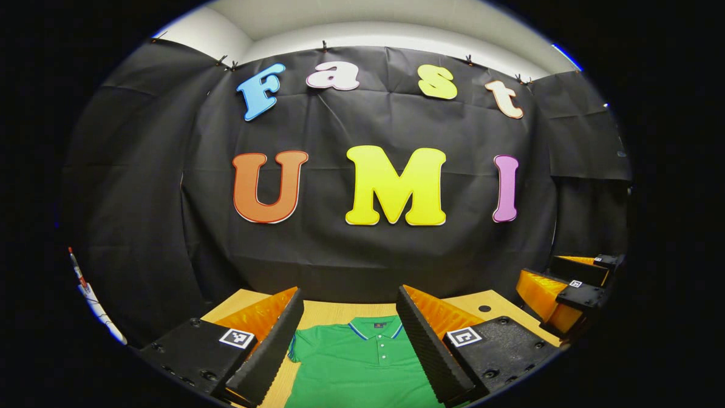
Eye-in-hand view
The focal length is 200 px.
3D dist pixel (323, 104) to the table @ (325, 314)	870 millimetres
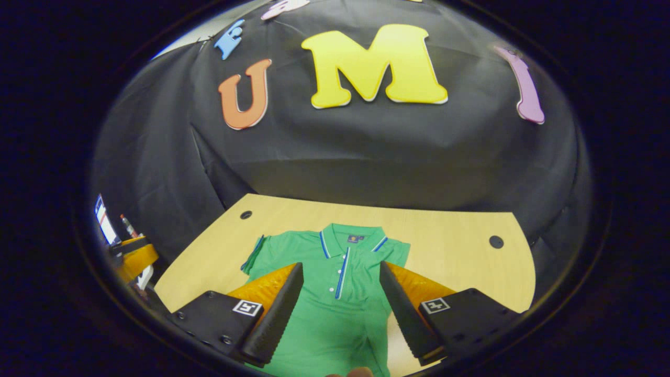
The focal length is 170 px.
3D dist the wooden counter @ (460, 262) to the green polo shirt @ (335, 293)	301 millimetres
